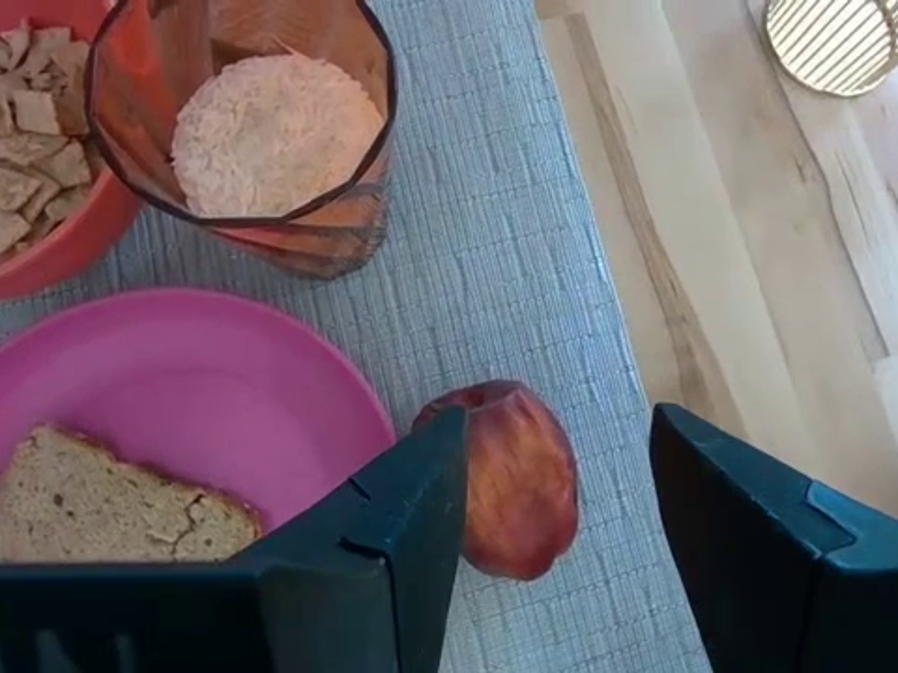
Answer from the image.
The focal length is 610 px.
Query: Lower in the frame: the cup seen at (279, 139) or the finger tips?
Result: The finger tips are lower in the frame.
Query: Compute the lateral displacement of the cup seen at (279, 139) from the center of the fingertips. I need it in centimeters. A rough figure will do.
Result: Roughly 9 centimeters left for the cup seen at (279, 139).
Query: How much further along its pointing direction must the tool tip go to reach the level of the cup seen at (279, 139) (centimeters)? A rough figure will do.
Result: Looks like 13 centimeters.
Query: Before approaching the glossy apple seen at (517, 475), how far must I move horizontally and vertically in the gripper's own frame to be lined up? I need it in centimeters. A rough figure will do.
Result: In gripper coordinates, pointing the fingers straight at the glossy apple seen at (517, 475) calls for a shift of 1 centimeter left and 7 centimeters down.
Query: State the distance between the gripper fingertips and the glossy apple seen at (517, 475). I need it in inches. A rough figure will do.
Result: Roughly 5 inches.
